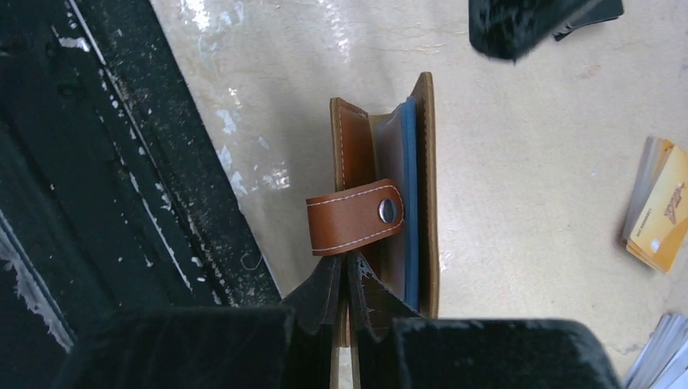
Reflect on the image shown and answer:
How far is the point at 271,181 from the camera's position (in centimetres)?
18.6

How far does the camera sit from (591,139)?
0.851ft

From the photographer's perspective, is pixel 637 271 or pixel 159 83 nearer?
pixel 159 83

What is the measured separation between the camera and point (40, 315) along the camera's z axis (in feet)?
0.486

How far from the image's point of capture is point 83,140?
0.509ft

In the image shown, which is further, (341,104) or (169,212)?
(169,212)

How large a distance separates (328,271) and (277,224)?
3.22 inches

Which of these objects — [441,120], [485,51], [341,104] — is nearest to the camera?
[485,51]

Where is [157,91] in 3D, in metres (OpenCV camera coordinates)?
(-0.094, -0.053, 0.171)

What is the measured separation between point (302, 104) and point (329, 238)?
93 millimetres

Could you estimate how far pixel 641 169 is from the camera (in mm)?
276

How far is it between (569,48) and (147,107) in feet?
0.902

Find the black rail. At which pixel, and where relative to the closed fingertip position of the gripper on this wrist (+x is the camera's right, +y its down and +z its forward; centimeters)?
(161, 163), offset (-9.1, -4.4, 2.4)

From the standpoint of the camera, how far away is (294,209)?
0.626 ft

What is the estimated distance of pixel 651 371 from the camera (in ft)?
0.907

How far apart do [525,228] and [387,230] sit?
0.502 ft

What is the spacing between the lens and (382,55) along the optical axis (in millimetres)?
203

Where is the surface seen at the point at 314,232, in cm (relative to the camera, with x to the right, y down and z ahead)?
(-1.3, 1.2, 12.8)

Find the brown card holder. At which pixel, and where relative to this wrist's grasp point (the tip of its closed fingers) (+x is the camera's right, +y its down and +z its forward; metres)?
[350, 146], offset (0.002, -0.048, -0.003)
